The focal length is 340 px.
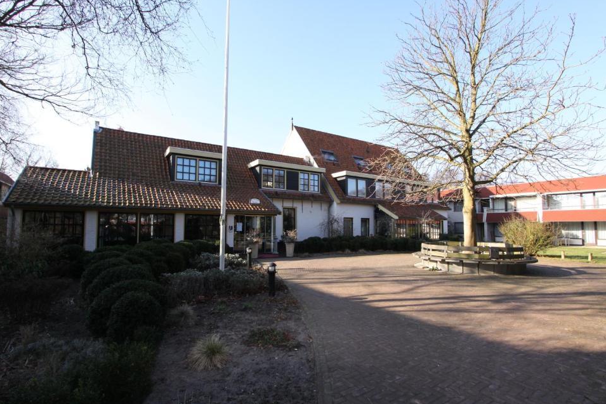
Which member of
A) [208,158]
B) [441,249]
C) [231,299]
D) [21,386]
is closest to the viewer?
[21,386]

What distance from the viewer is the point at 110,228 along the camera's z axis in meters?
15.2

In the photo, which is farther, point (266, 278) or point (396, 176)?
point (396, 176)

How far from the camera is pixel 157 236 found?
639 inches

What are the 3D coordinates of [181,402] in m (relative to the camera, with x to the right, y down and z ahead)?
(-1.32, 2.17, 3.69)

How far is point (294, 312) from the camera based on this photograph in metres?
7.06

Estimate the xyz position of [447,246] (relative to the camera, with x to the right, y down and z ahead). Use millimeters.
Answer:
(5491, 1690, 12974)

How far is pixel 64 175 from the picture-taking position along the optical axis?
1558 cm

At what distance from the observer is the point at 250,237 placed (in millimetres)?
18362

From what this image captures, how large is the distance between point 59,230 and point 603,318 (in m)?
18.0

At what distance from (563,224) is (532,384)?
40858 mm

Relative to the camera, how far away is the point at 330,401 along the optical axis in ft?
12.2

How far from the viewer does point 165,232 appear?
647 inches

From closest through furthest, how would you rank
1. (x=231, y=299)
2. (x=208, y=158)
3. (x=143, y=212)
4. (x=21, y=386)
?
(x=21, y=386)
(x=231, y=299)
(x=143, y=212)
(x=208, y=158)

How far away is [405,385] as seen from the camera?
13.2 ft

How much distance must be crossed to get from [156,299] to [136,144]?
1555cm

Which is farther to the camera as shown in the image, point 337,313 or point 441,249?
point 441,249

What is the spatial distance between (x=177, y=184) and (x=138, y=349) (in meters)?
14.8

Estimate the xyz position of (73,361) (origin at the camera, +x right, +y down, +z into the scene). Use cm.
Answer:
(-262, 182, 389)

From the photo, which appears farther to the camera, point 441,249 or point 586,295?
point 441,249

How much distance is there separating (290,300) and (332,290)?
72.1 inches

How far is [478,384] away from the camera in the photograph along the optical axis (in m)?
4.03

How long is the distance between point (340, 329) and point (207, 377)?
259cm
